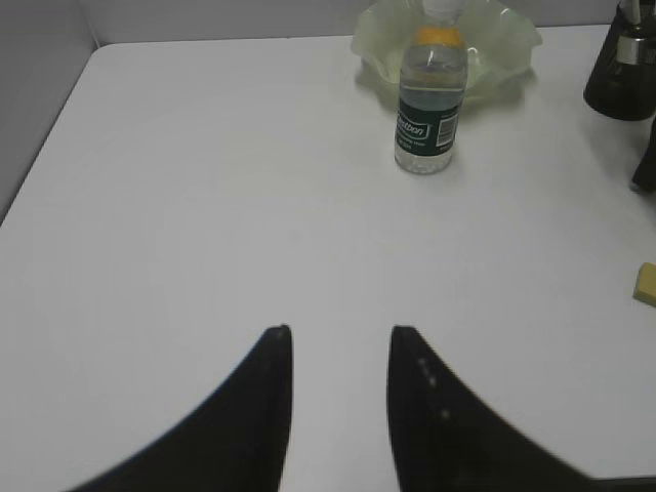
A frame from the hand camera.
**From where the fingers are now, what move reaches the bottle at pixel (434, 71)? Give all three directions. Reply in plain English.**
Approximately 3.3 inches to the right, 1.7 inches up and 13.5 inches forward.

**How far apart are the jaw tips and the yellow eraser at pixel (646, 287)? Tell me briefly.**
Around 14.6 inches, I'd say.

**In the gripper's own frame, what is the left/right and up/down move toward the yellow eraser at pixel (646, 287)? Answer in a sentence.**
The gripper should go 9.6 inches to the right and 4.4 inches down.

